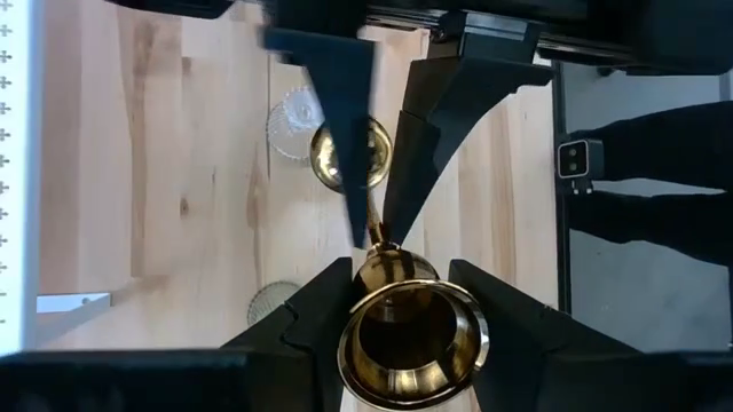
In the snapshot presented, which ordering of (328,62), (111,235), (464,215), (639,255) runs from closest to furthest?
(328,62)
(111,235)
(464,215)
(639,255)

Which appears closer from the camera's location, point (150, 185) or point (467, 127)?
point (467, 127)

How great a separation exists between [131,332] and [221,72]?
0.902ft

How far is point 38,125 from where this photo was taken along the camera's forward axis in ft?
0.768

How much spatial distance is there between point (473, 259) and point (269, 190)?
0.835 feet

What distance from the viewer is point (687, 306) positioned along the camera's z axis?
170.1cm

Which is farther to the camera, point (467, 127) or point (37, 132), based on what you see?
point (37, 132)

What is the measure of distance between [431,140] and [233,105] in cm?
32.7

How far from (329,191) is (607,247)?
5.254ft

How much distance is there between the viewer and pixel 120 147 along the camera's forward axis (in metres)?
0.359

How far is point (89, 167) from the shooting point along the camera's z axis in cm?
35.2

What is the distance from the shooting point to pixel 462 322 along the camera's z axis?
0.090m

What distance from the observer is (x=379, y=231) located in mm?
130

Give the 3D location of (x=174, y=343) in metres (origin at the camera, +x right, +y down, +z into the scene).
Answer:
(-0.193, 0.134, 0.365)

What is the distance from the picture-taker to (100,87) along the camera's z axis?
0.357 meters

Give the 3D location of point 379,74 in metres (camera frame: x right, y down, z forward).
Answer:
(0.012, -0.157, 0.432)

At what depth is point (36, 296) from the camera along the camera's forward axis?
231 mm
